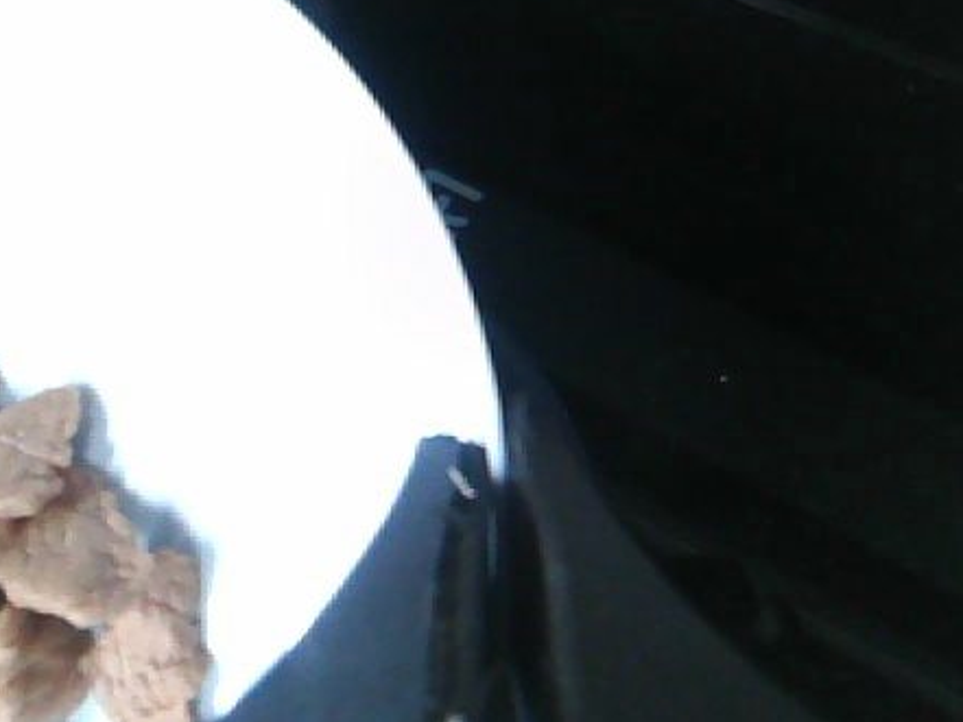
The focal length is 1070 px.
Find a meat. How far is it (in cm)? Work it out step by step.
Location: (70, 561)
Opposite edges: (35, 518), (100, 622)
Span in the image = sqrt((100 - 35)^2 + (622 - 518)^2) = 123 px
Actual span: about 1.7 cm
Depth = focal length * actual span / span in the image = 1070 * 1.7 / 123 = 14.8 cm
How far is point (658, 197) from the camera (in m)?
0.206
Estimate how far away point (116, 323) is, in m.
0.154
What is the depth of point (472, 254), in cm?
20.9
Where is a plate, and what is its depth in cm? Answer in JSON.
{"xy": [60, 123], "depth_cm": 15.0}
